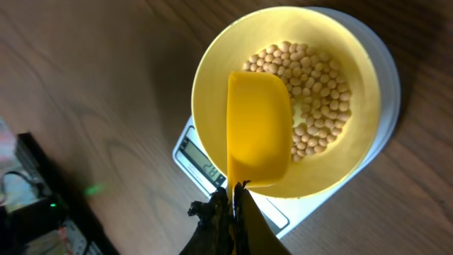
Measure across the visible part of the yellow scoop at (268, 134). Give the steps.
True size ≈ 3.2 cm
Edges: (227, 134), (291, 134)
Apparent size = 291 - 227 = 64 px
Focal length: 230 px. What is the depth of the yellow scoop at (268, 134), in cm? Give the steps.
Distance from the camera = focal length * true size / apparent size = 230 * 3.2 / 64 = 11.5 cm
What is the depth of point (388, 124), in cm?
15.3
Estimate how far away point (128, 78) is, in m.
0.32
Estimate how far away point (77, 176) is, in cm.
43.2
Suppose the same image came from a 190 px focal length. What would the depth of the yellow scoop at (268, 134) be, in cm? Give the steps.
Distance from the camera = focal length * true size / apparent size = 190 * 3.2 / 64 = 9.5 cm
